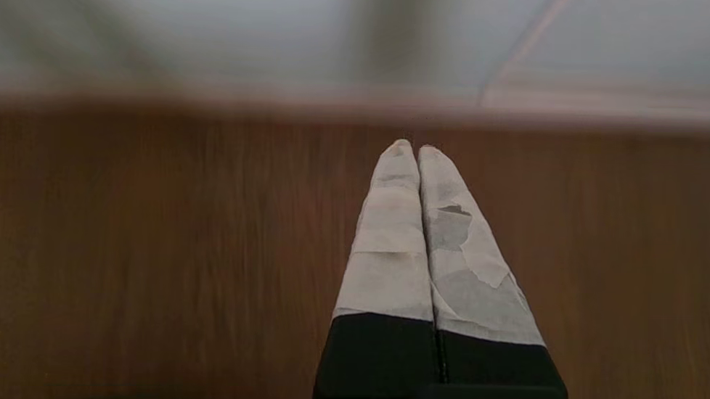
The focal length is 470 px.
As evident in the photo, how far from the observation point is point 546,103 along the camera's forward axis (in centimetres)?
77.6

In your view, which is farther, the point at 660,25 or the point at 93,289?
the point at 93,289

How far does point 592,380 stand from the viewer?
2.548 ft

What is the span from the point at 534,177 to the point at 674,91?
264 millimetres

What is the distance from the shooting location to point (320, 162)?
2.650 ft

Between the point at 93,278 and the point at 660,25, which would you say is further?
the point at 93,278

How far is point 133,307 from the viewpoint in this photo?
2.469 ft

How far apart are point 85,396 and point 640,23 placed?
932mm

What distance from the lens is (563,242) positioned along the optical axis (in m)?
0.808

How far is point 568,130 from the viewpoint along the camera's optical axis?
2.731 ft

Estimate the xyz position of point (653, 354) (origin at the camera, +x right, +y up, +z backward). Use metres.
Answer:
(0.510, -0.265, -0.787)

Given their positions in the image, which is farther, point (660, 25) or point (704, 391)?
point (704, 391)

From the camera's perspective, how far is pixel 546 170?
826 mm

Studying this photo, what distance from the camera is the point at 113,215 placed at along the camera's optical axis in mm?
776

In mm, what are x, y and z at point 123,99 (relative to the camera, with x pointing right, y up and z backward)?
(-381, 165, -778)

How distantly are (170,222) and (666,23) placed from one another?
30.15 inches

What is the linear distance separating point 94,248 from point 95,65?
287 mm

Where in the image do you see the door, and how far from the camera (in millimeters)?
[267, 2], 536 millimeters
